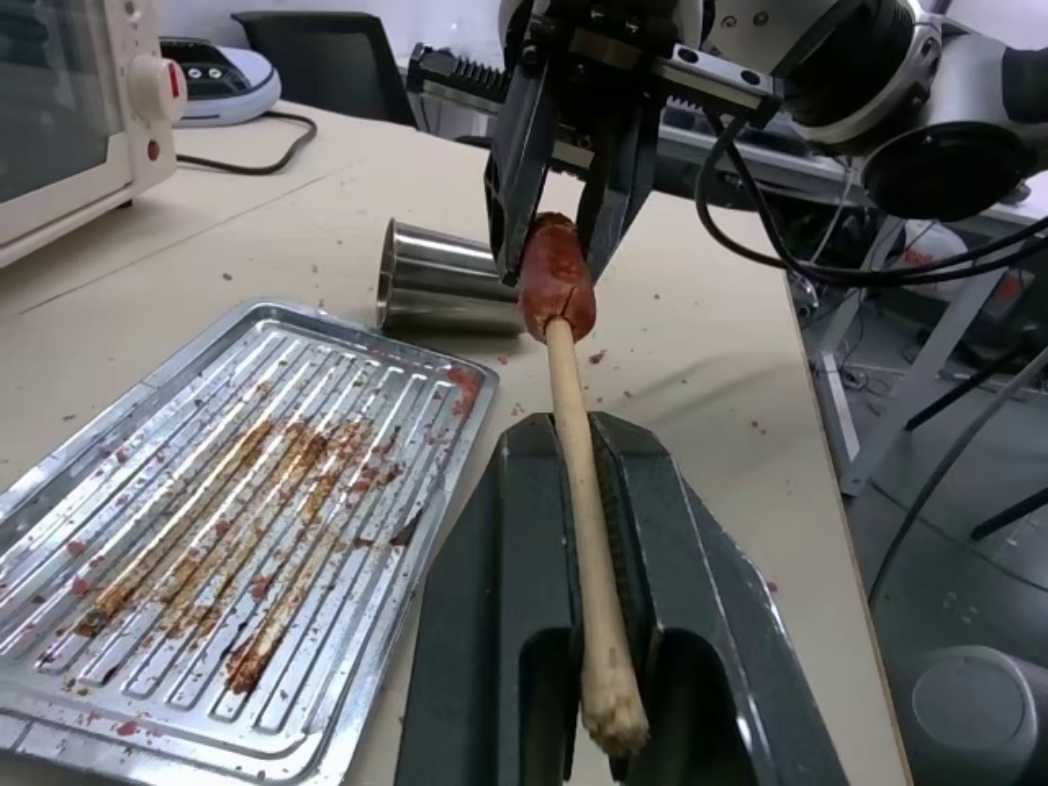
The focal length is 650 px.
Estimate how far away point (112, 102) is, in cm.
37.5
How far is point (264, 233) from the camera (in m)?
0.433
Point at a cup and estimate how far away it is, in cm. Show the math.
Position in the image: (444, 282)
Edge pixels: (450, 327), (454, 236)
Apparent span = sqrt((454 - 450)^2 + (327 - 236)^2) = 91 px
Physical span: about 5.0 cm
Depth = focal length * physical span / apparent span = 650 * 5.0 / 91 = 35.7 cm
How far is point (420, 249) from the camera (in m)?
0.337
